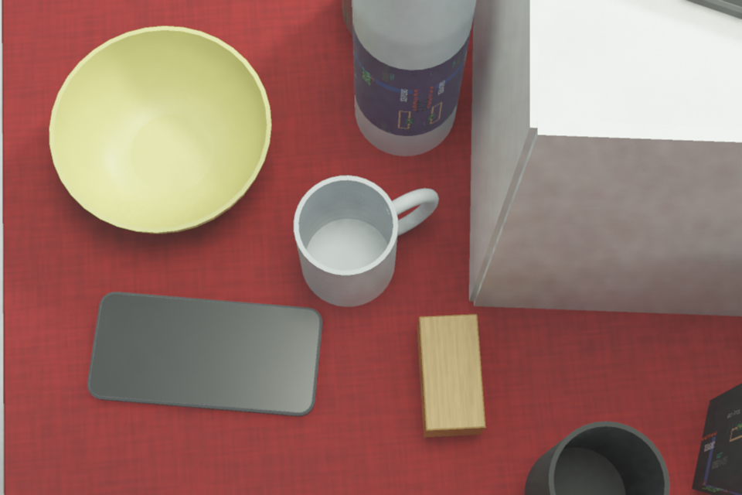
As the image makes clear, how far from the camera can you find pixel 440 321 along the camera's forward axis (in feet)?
2.601

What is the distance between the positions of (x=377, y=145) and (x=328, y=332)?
0.475 ft

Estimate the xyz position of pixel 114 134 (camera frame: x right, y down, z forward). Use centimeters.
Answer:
(-19.1, -8.4, 86.2)

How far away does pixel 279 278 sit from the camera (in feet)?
2.757

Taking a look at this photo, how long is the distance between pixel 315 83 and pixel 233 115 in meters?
0.070

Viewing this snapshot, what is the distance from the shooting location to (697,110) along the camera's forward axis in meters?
0.524

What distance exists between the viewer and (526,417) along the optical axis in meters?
0.812

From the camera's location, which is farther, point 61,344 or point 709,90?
point 61,344

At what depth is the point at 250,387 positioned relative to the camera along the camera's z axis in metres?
0.809

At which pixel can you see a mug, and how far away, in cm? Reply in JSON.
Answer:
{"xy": [353, 237], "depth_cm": 84.5}

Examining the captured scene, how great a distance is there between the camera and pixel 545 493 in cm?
70.5

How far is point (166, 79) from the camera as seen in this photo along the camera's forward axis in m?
0.867

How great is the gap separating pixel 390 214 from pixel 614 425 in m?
0.199

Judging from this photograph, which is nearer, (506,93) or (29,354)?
(506,93)

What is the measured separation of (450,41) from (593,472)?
0.313 meters

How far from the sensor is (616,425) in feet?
2.292

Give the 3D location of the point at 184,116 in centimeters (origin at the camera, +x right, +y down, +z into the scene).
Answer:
(-14.0, -9.8, 87.1)

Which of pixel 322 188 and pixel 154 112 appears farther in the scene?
pixel 154 112

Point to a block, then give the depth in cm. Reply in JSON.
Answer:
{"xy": [450, 376], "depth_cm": 78.2}
